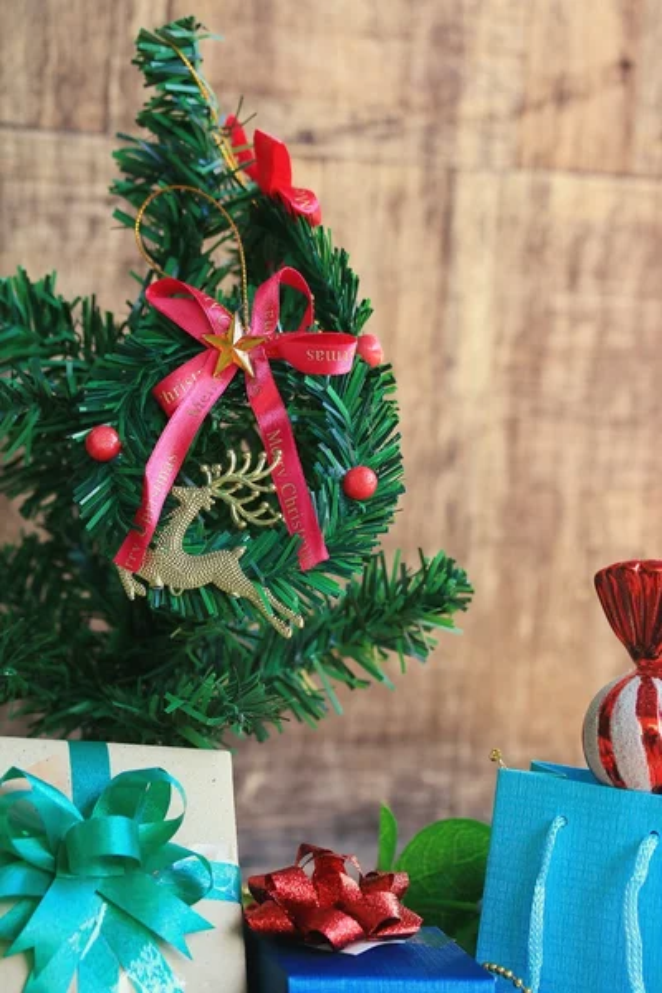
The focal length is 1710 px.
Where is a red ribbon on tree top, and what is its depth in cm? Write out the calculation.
Position in the image: (260, 393)
Edge pixels: (134, 571), (280, 270)
Span in the image = sqrt((280 - 134)^2 + (571 - 270)^2) = 335 px
True span ≈ 10.1 cm
Distance from the camera = focal length * true span / span in the image = 1710 * 10.1 / 335 = 51.6 cm
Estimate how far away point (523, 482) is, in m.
0.724
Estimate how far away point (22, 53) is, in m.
0.673
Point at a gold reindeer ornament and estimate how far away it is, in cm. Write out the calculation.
Position in the image: (215, 563)
Edge pixels: (194, 588), (250, 455)
Span in the image = sqrt((250 - 194)^2 + (588 - 455)^2) = 144 px
True span ≈ 4.2 cm
Distance from the camera = focal length * true span / span in the image = 1710 * 4.2 / 144 = 49.9 cm
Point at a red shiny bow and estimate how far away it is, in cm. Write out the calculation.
Position in the image: (330, 902)
Edge pixels: (254, 896), (421, 919)
Span in the image = sqrt((421 - 254)^2 + (919 - 896)^2) = 169 px
True span ≈ 4.8 cm
Distance from the camera = focal length * true span / span in the image = 1710 * 4.8 / 169 = 48.6 cm
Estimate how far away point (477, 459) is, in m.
0.721
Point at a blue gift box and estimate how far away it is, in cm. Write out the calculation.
Position in the image: (366, 967)
Edge pixels: (250, 967), (492, 977)
Span in the image = sqrt((492 - 250)^2 + (977 - 967)^2) = 242 px
True span ≈ 6.6 cm
Distance from the camera = focal length * true span / span in the image = 1710 * 6.6 / 242 = 46.6 cm
